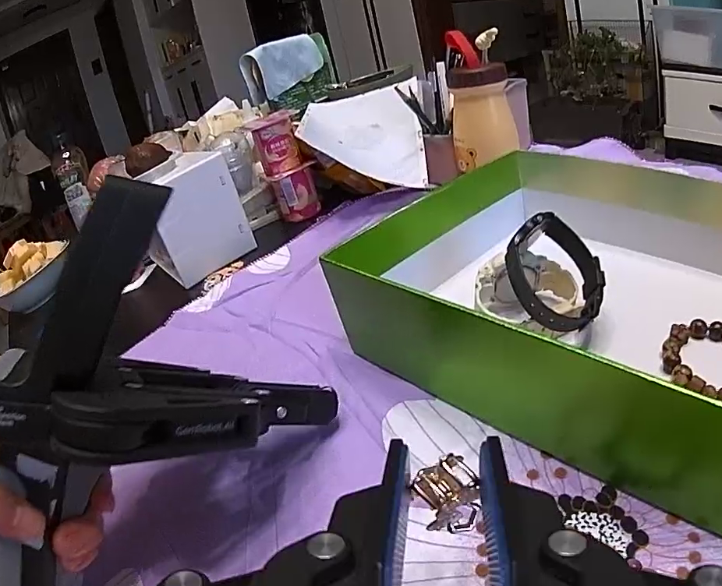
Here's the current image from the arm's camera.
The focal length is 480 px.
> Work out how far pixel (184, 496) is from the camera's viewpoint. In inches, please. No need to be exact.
10
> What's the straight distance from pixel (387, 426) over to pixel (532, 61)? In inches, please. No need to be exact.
156
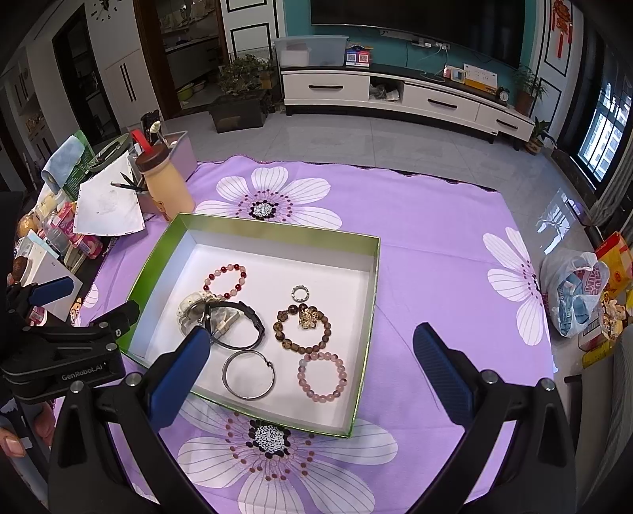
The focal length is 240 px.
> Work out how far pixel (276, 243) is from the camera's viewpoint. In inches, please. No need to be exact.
12
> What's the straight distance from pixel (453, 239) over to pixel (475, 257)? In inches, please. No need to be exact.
2
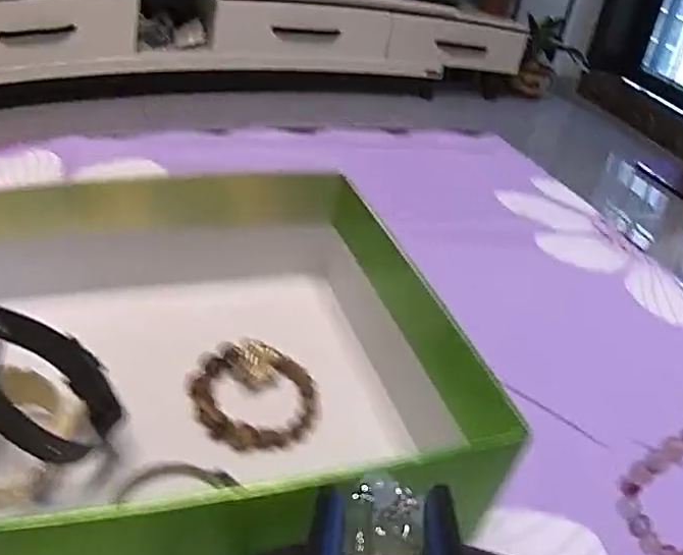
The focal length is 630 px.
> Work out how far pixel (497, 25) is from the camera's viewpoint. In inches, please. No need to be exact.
86
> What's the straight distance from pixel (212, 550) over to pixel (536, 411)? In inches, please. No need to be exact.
8
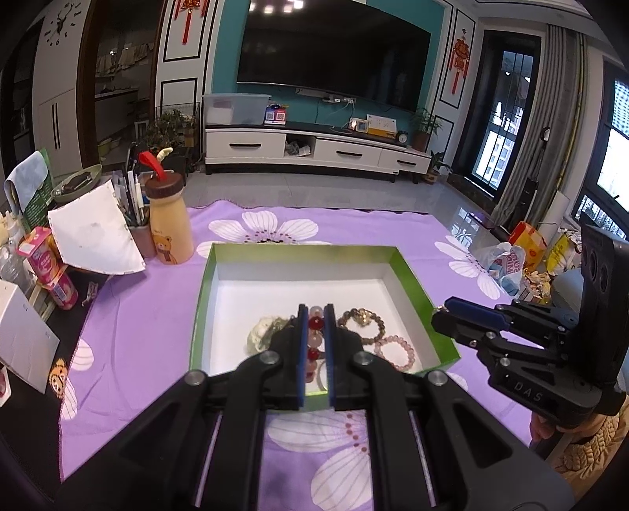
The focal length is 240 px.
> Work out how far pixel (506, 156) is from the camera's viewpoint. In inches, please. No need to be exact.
77
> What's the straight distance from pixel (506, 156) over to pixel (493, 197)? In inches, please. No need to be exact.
22
